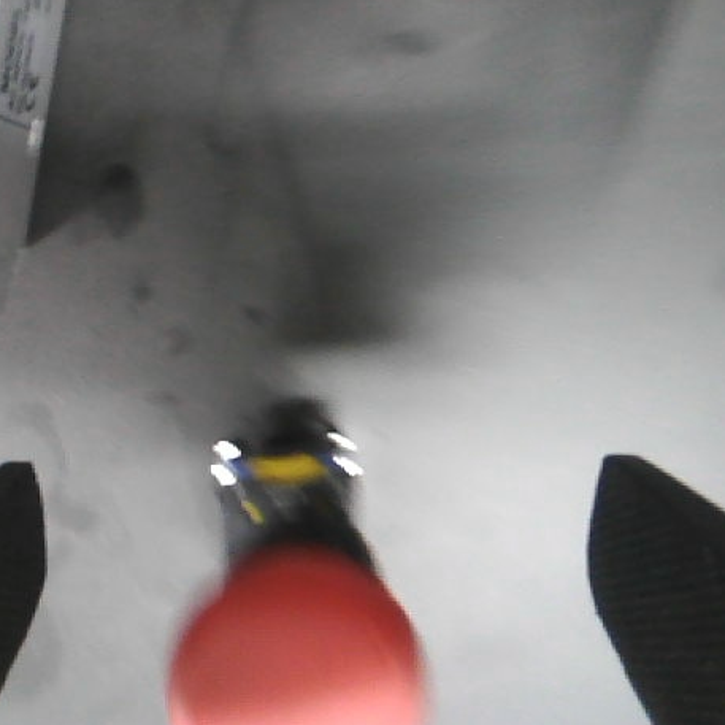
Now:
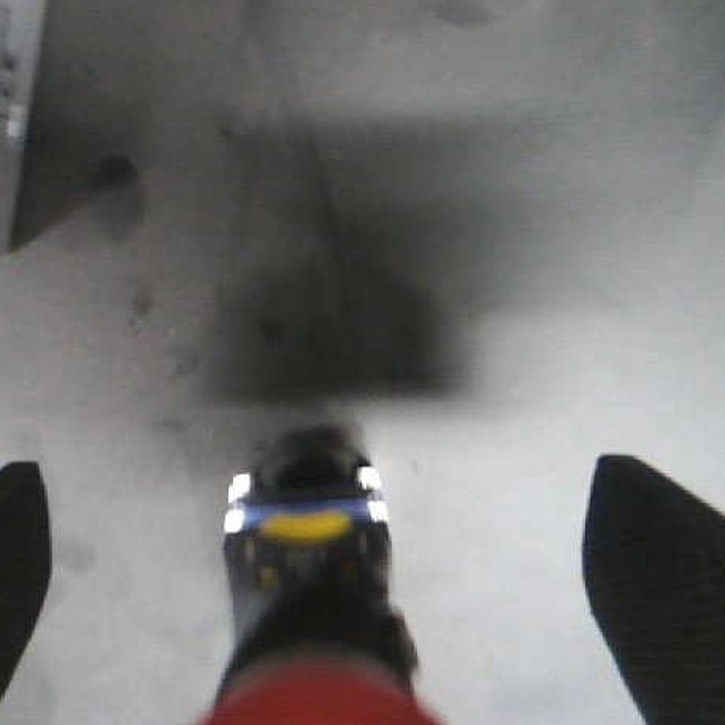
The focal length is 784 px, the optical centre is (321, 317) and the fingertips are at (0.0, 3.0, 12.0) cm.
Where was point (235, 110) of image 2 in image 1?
[221, 125]
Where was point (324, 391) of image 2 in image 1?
[299, 367]
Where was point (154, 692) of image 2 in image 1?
[150, 644]
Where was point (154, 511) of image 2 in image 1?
[151, 477]
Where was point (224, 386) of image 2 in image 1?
[213, 363]
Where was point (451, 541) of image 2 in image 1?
[414, 501]
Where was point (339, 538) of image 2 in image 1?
[317, 485]
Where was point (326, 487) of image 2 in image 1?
[304, 449]
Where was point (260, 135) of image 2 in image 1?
[243, 146]
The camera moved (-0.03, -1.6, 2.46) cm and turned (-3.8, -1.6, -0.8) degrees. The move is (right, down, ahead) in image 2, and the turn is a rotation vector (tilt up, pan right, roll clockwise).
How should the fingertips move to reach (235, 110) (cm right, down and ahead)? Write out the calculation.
Same point in image 1: (221, 125)
Lens distortion: small
Without the rotation = (221, 125) rotated by (3.8, 1.6, 0.8) degrees = (245, 68)
Parallax in y = 68 − 110 = -42 px
Pixels from centre = 68 − 317 = -249 px
Depth = (focal length × move down − pixels from centre × move ahead) / parallax = (784 × (-1.6) − (-249) × 2.46) / (-42) = (-1254.4 − (-612.54)) / (-42) = -641.86 / (-42) = 15.3 cm
Right of the camera = (x − centre x) × depth / focal length = (235 − 321) × 15.3 / 784 = -1.7 cm
Down from the camera = (y − centre y) × depth / focal length = (110 − 317) × 15.3 / 784 = -4.0 cm
Offset = (right, down, depth) − fingertips = (-1.7, -4.0, 15.3) − (0.0, 3.0, 12.0) = (-1.7, -7.0, 3.3) cm
Would closing now pinch that exact spot? no
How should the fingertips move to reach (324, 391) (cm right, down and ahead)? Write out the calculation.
Same point in image 1: (299, 367)
Lens distortion: small
Without the rotation = (299, 367) rotated by (3.8, 1.6, 0.8) degrees = (321, 315)
Parallax in y = 315 − 391 = -76 px
Pixels from centre = 315 − 317 = -2 px
Depth = (focal length × move down − pixels from centre × move ahead) / parallax = (784 × (-1.6) − (-2) × 2.46) / (-76) = (-1254.4 − (-4.92)) / (-76) = -1249.48 / (-76) = 16.4 cm
Right of the camera = (x − centre x) × depth / focal length = (324 − 321) × 16.4 / 784 = 0.1 cm
Down from the camera = (y − centre y) × depth / focal length = (391 − 317) × 16.4 / 784 = 1.5 cm
Offset = (right, down, depth) − fingertips = (0.1, 1.5, 16.4) − (0.0, 3.0, 12.0) = (0.1, -1.5, 4.4) cm
Would closing now pinch that exact spot? no
